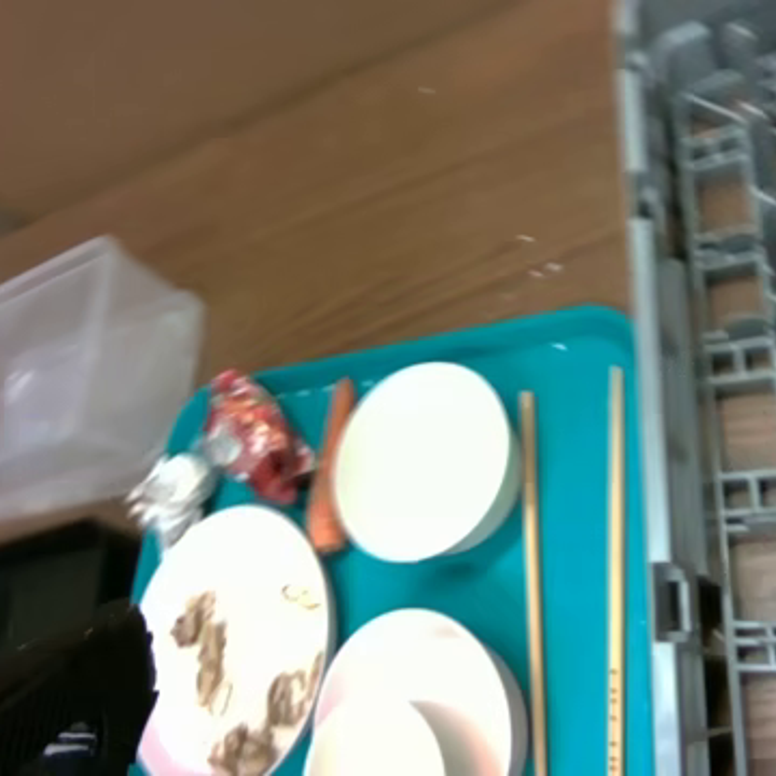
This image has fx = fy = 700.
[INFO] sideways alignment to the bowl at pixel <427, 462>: 0.033 m to the left
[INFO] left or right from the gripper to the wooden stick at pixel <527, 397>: right
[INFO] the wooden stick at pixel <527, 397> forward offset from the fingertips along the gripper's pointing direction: 0.320 m
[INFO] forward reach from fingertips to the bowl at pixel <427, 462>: 0.282 m
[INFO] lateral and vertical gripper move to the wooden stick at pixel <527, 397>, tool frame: 0.027 m to the right, 0.117 m down
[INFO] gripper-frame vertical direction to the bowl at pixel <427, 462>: down
